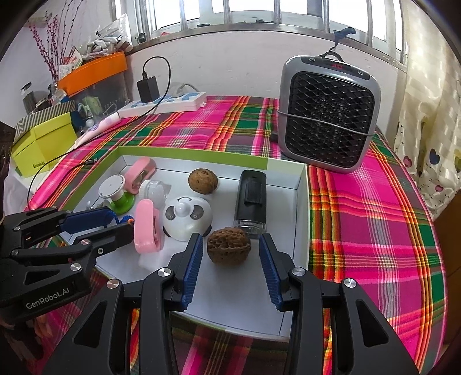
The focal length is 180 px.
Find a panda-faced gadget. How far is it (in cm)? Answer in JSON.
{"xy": [186, 215], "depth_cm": 14.2}
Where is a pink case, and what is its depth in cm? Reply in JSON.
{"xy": [144, 167], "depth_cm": 18.9}
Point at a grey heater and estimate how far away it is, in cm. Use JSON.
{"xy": [328, 106], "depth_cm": 14.4}
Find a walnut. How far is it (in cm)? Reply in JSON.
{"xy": [228, 245], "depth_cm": 11.8}
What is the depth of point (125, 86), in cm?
47.8
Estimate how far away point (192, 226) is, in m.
0.14
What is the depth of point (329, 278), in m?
0.11
